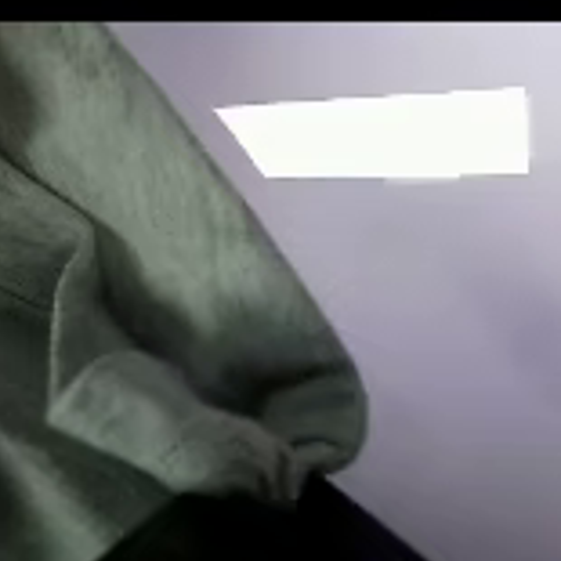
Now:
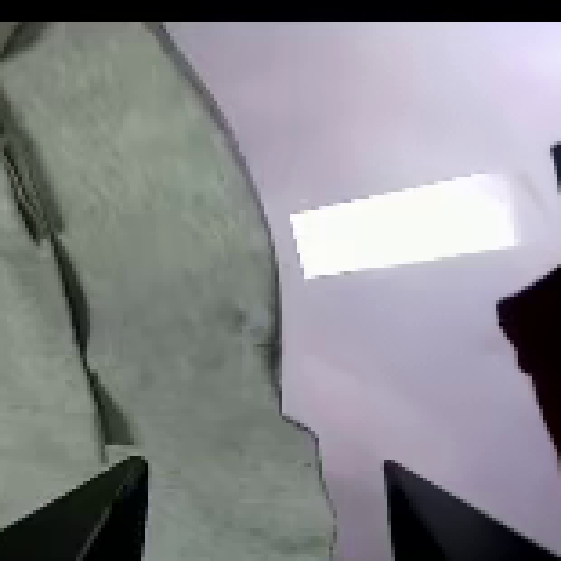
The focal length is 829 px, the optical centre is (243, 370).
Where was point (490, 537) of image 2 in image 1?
on the gripper
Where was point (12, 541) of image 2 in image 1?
on the gripper
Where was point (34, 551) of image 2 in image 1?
on the gripper
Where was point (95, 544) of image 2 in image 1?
on the gripper
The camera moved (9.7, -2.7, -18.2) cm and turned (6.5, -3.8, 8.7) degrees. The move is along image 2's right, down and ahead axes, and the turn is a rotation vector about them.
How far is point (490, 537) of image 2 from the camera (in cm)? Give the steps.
Same point in image 1: it moves with the camera, so can't triangulate
Estimated depth ≈ 12.6 cm
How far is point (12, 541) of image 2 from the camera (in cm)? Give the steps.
Same point in image 1: it moves with the camera, so can't triangulate
Estimated depth ≈ 12.3 cm
